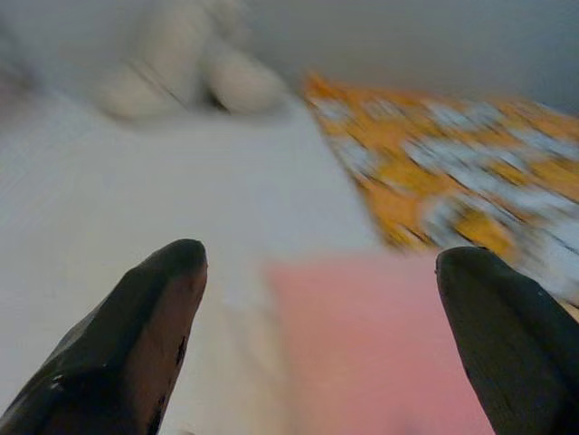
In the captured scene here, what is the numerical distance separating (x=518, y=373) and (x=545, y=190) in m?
0.700

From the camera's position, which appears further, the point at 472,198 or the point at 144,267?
the point at 472,198

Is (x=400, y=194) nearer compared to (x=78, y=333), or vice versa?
(x=78, y=333)

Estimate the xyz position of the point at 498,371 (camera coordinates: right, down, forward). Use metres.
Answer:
(0.042, 0.031, 0.074)

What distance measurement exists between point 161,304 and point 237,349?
1.141 feet

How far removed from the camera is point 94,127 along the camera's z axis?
89.0 centimetres

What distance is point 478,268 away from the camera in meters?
0.084

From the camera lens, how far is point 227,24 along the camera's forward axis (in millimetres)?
869

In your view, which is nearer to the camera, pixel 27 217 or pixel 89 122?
pixel 27 217

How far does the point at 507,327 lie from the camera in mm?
71

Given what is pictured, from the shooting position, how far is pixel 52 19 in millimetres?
918

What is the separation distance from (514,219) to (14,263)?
0.722 m

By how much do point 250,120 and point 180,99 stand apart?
0.175 m

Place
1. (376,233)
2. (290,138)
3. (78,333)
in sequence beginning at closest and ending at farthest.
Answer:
1. (78,333)
2. (376,233)
3. (290,138)

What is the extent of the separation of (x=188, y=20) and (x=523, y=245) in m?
0.830

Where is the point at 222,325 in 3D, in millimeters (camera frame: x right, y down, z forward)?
(-80, 121, 419)

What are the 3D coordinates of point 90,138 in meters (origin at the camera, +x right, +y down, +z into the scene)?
(-0.463, -0.185, 0.842)

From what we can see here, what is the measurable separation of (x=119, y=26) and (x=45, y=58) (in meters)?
0.223

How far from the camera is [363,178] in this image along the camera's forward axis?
694mm

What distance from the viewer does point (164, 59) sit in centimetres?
89.3

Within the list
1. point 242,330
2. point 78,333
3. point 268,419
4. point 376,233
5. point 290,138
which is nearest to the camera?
point 78,333

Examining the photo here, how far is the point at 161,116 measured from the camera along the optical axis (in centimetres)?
89.0

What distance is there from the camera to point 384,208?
1.988 feet
